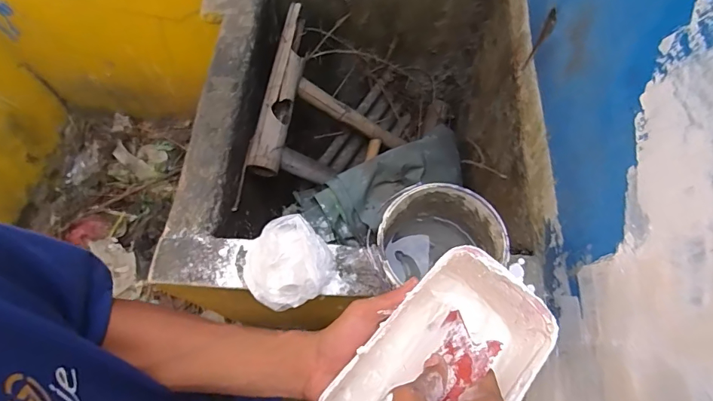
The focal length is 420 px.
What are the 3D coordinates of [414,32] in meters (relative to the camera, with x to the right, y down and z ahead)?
(0.182, -0.521, 1.303)

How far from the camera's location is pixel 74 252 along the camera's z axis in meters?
0.36

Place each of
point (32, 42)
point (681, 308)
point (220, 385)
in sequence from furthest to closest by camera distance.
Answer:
point (32, 42) → point (681, 308) → point (220, 385)

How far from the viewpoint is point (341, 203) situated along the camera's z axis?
3.477 feet

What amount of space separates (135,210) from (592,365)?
65.16 inches

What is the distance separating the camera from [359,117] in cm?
131.3

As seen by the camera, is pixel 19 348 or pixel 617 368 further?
pixel 617 368

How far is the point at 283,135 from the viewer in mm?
1044

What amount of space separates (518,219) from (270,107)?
25.49 inches

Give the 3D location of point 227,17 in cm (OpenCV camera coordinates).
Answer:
(-33.0, -46.6, 106.8)

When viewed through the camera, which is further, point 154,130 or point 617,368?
point 154,130

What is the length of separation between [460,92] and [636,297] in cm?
123.5

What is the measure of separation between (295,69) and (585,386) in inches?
36.24

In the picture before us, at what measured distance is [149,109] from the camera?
1.74 meters

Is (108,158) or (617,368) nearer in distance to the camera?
(617,368)

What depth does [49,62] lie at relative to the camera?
1.50 meters

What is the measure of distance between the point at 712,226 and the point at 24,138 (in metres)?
1.90

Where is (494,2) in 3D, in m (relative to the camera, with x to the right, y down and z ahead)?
(0.401, -0.574, 1.216)

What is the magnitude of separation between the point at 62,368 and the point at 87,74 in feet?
5.32

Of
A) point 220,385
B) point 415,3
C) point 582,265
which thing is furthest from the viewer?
point 415,3

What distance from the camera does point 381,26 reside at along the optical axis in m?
1.30

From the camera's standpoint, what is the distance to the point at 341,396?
338mm

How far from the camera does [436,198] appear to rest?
2.207ft
